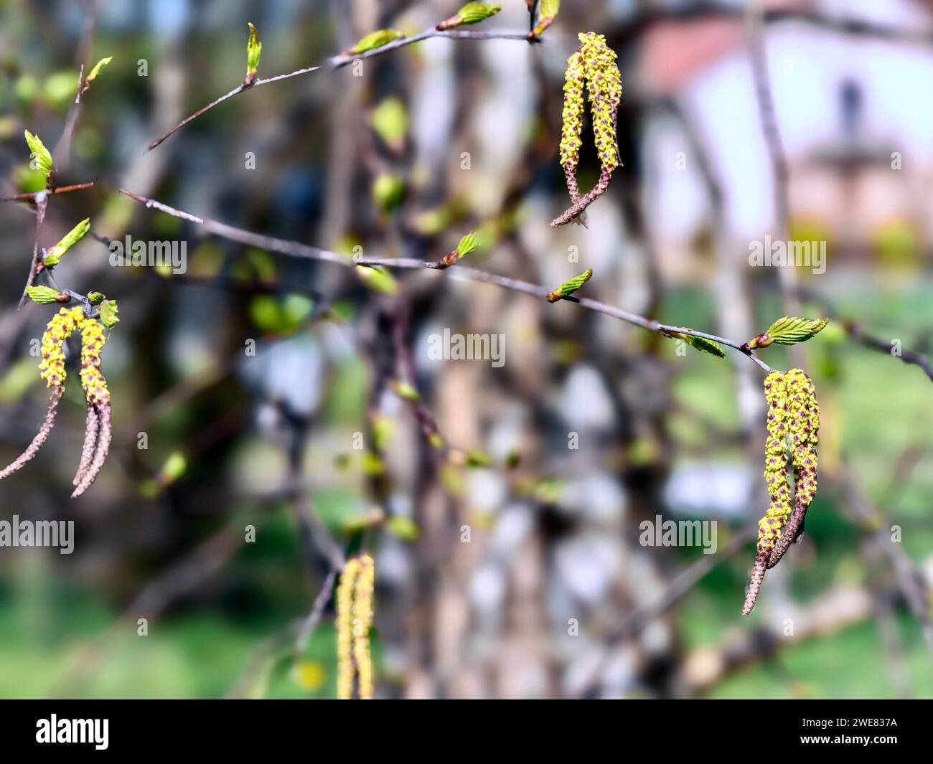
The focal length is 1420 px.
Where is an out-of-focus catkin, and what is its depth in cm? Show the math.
Position in the image: (355, 629)
Endpoints: (350, 698), (357, 558)
Apparent size = √((357 - 350)² + (698 - 558)²) = 140 px
Actual size ≈ 3.6 cm
Depth = focal length × actual size / apparent size = 1420 × 3.6 / 140 = 36.5 cm
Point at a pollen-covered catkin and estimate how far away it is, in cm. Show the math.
Position in the image: (601, 114)
Endpoints: (578, 217), (596, 34)
Apparent size = √((596 - 578)² + (217 - 34)²) = 184 px
Actual size ≈ 3.8 cm
Depth = focal length × actual size / apparent size = 1420 × 3.8 / 184 = 29.3 cm
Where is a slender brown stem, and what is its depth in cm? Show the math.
Position in the image: (414, 263)
Endpoints: (120, 189), (769, 370)
Apparent size = √((769 - 120)² + (370 - 189)²) = 674 px
Actual size ≈ 14.9 cm
Depth = focal length × actual size / apparent size = 1420 × 14.9 / 674 = 31.4 cm
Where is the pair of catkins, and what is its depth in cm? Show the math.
Position in the image: (803, 462)
Endpoints: (746, 615), (799, 370)
Apparent size = √((799 - 746)² + (615 - 370)²) = 251 px
Actual size ≈ 5.0 cm
Depth = focal length × actual size / apparent size = 1420 × 5.0 / 251 = 28.3 cm
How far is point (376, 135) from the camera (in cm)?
48.3
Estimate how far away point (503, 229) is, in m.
0.491
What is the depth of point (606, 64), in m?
0.294
